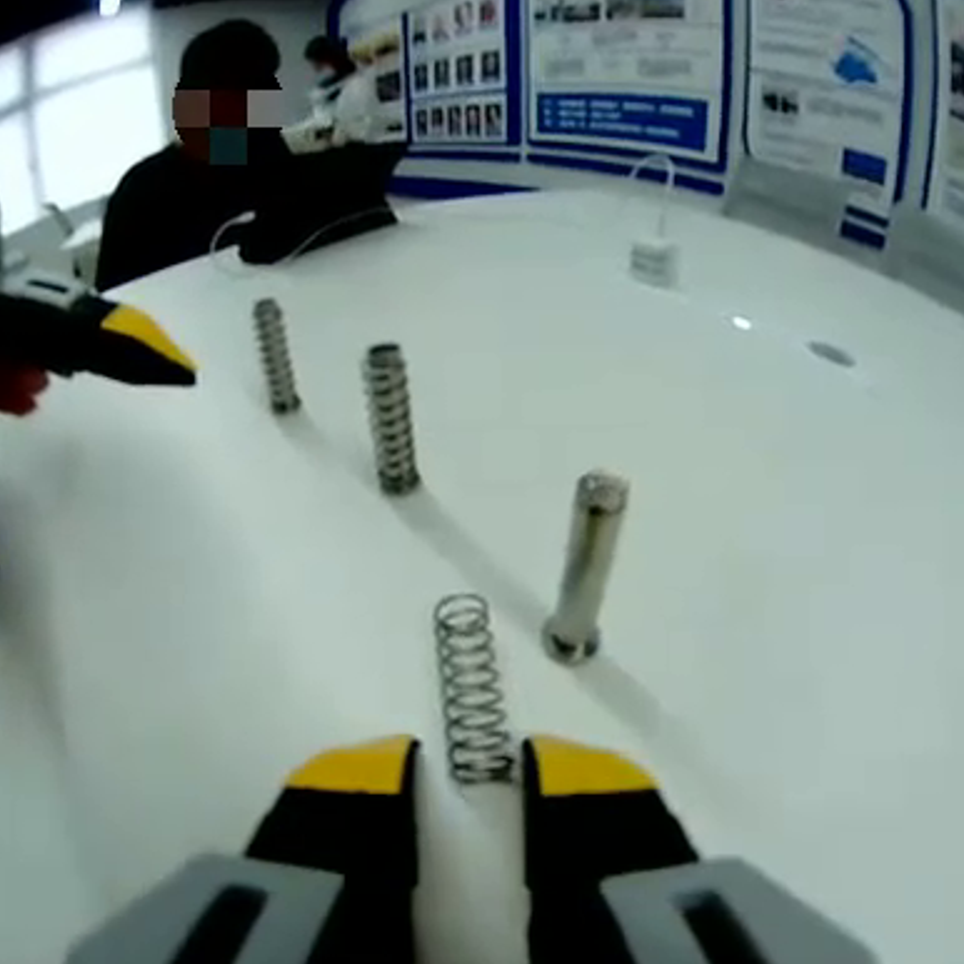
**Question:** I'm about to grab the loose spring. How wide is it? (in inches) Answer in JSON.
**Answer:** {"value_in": 0.7}

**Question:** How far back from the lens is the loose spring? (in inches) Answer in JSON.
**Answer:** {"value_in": 5.2}

